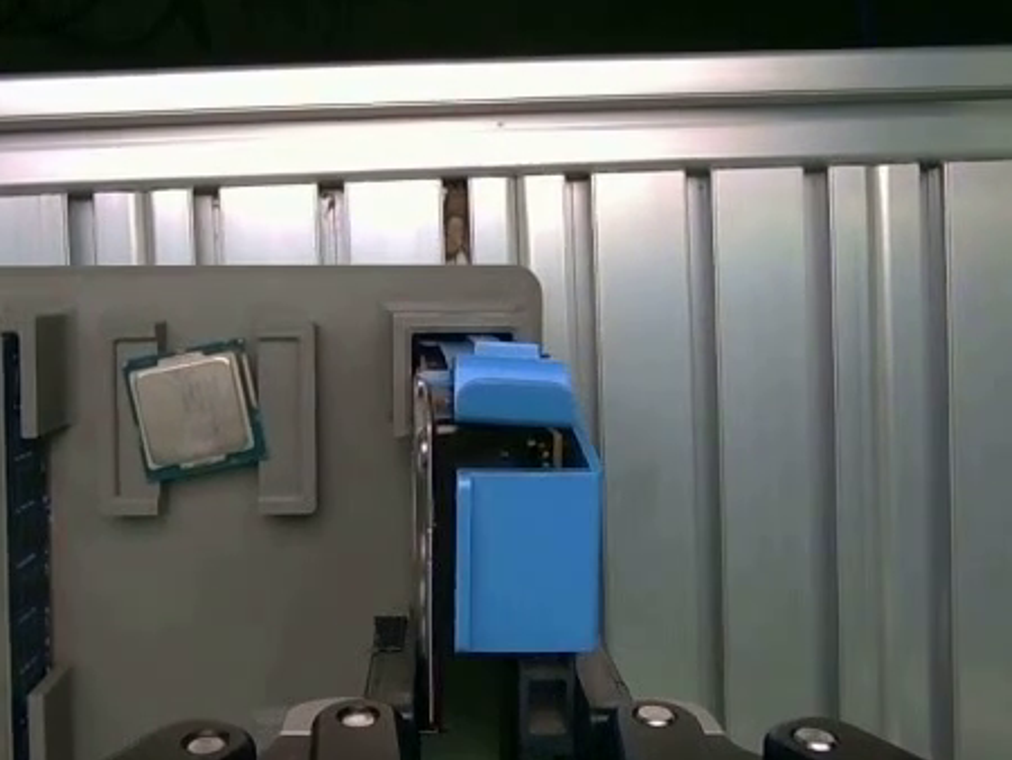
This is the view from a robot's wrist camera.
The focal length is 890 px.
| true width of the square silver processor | 32 millimeters |
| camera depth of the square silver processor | 266 millimeters |
